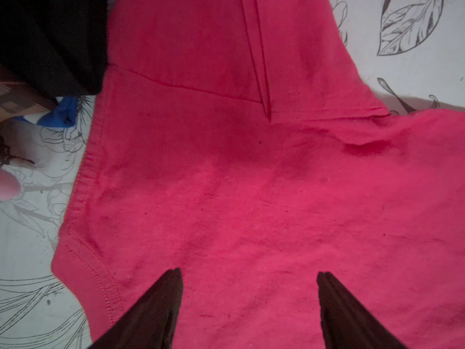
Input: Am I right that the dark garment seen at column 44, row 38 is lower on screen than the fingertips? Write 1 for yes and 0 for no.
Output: 0.
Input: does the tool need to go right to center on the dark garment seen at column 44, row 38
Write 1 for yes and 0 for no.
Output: 0
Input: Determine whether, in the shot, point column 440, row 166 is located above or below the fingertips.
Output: Above.
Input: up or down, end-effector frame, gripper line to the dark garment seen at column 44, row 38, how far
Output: Up by 3.9 inches.
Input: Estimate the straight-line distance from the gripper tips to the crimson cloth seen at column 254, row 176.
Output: 2.8 inches.
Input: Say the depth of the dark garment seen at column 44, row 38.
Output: 4.1 inches.
